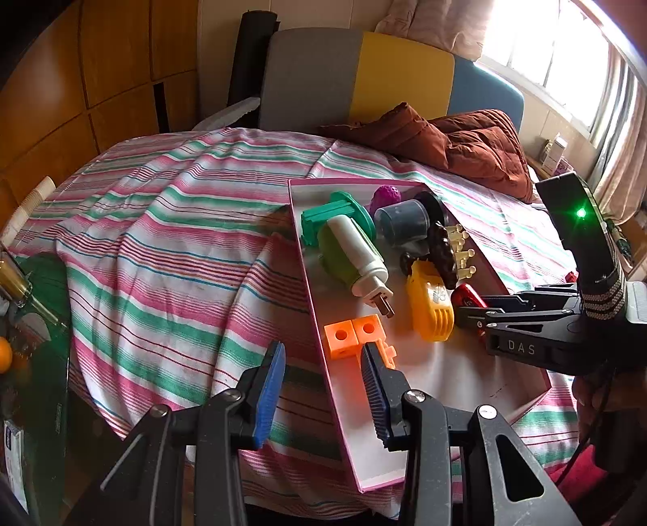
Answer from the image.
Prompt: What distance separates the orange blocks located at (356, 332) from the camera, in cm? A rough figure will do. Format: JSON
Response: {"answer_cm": 16}

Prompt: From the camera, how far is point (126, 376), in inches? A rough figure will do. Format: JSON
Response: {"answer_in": 6}

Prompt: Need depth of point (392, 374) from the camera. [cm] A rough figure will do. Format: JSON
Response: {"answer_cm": 9}

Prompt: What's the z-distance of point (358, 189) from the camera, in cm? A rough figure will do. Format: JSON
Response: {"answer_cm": 29}

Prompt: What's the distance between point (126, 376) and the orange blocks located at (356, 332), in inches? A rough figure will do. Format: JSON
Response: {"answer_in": 7}

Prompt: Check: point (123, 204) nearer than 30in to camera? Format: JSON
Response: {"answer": true}

